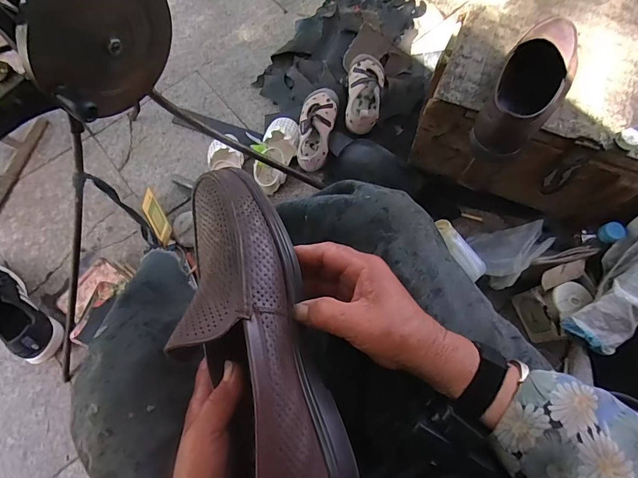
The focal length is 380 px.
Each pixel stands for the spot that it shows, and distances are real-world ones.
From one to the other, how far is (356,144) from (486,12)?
32.5cm

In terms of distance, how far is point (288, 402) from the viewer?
26.0 centimetres

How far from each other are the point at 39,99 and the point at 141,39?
0.127 metres

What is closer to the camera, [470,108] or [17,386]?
[470,108]

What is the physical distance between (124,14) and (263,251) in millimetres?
313

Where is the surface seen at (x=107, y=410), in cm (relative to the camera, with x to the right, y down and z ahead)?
(-17.2, 14.0, 31.3)

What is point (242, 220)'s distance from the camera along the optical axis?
0.297 m

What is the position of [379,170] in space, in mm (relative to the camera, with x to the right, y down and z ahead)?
(125, -141, 791)

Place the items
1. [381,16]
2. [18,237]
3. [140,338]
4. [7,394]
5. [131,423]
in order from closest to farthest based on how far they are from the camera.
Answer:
[131,423] < [140,338] < [7,394] < [18,237] < [381,16]

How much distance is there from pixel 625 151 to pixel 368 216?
475mm

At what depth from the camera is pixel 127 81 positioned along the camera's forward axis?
17.75 inches

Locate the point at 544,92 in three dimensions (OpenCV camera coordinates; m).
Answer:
(0.315, -0.205, 0.537)

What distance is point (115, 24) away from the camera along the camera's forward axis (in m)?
0.401

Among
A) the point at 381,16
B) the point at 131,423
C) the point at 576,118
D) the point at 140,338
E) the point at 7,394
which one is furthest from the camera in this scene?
the point at 381,16

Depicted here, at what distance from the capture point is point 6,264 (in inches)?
32.37

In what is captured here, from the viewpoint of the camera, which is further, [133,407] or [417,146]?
[417,146]

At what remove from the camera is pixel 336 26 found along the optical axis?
91.7 centimetres

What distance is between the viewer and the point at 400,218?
1.158 ft

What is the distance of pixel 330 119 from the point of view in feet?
2.675

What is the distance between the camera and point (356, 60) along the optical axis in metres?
0.837

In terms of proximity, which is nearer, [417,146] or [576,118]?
[576,118]

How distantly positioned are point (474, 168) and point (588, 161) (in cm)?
18.4

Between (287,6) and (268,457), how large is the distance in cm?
107.7
